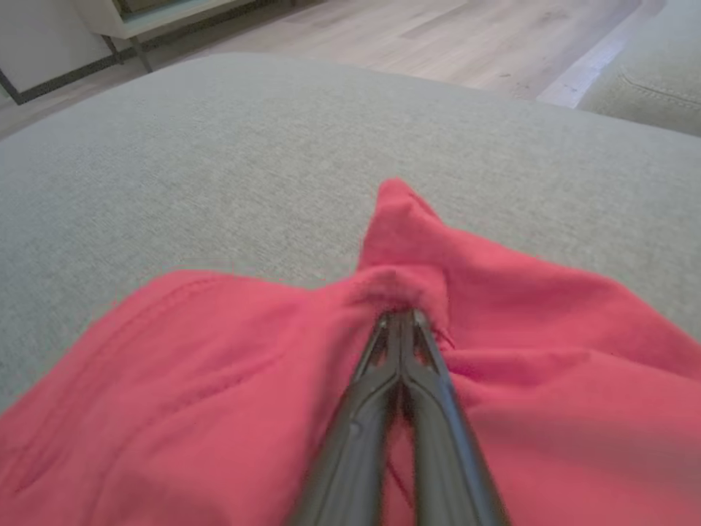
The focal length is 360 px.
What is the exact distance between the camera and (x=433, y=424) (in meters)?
0.062

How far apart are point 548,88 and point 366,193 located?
3.774 ft

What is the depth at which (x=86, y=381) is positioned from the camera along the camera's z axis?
88mm

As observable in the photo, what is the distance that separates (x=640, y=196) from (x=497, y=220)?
0.066 m

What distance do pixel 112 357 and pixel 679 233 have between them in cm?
18.8

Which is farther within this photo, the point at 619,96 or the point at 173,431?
the point at 619,96

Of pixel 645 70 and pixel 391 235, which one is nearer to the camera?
pixel 391 235

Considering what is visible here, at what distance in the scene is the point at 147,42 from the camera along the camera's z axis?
192.5cm

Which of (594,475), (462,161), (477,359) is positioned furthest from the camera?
(462,161)

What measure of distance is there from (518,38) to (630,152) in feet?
4.893

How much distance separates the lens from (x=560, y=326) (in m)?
0.087

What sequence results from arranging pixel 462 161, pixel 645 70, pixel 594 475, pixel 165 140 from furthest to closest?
pixel 645 70
pixel 165 140
pixel 462 161
pixel 594 475

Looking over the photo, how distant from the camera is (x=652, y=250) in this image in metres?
0.118

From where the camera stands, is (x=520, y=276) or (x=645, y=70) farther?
(x=645, y=70)

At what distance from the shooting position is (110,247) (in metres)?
0.181

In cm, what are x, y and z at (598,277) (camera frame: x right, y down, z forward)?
(6.5, 0.4, 8.7)

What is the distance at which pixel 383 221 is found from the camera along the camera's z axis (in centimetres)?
10.3

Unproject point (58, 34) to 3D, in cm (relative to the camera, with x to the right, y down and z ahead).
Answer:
(-122.9, -96.4, 167.8)

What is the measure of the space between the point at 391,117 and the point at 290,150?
6.8 cm

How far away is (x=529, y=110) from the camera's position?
0.228m

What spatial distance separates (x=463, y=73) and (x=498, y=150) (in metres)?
1.194

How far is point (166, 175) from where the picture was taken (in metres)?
0.219

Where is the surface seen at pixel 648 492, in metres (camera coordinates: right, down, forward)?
(0.057, 0.044, 0.058)
